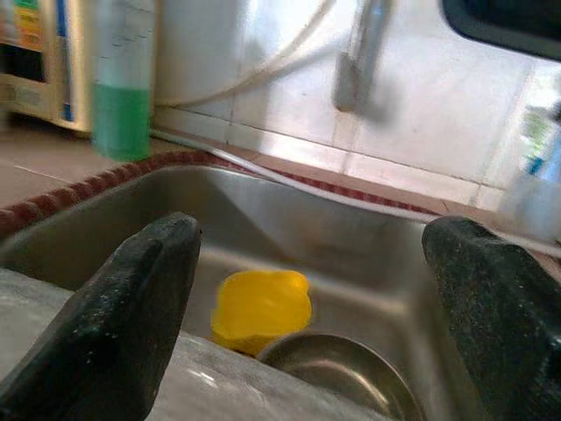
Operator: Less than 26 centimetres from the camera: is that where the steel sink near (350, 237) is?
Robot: No
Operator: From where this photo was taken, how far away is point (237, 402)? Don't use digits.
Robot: Thirteen centimetres
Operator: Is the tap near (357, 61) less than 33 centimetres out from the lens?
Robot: No
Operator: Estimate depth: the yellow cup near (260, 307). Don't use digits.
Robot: Thirty-eight centimetres
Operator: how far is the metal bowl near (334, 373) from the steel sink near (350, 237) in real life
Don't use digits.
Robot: Seventeen centimetres
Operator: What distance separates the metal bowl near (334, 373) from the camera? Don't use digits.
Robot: Thirty-five centimetres
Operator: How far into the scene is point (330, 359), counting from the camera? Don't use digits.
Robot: Thirty-six centimetres
